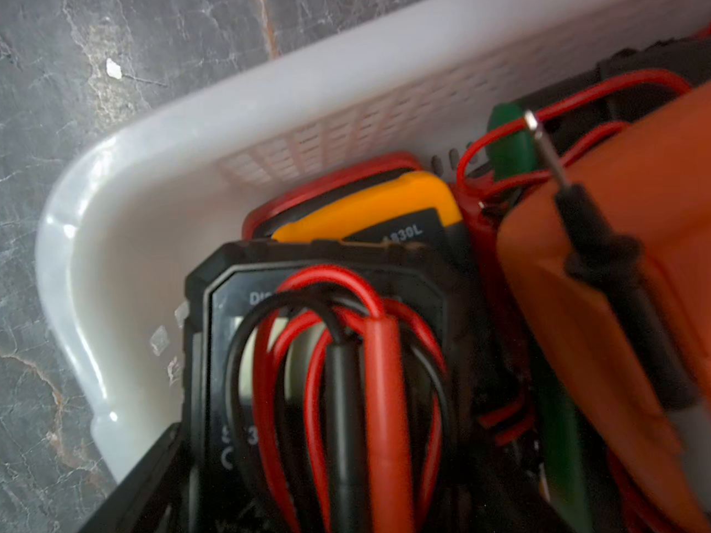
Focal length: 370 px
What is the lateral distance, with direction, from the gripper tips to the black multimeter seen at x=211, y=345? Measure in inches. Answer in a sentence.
The sideways correction needed to align the end effector with the black multimeter seen at x=211, y=345 is 0.9 in to the left.

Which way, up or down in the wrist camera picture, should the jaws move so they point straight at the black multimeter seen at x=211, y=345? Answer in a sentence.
In the camera picture, the vertical way to aim at the black multimeter seen at x=211, y=345 is up.

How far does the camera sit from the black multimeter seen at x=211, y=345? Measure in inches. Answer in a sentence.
Measured from the camera, the black multimeter seen at x=211, y=345 is 3.0 in away.

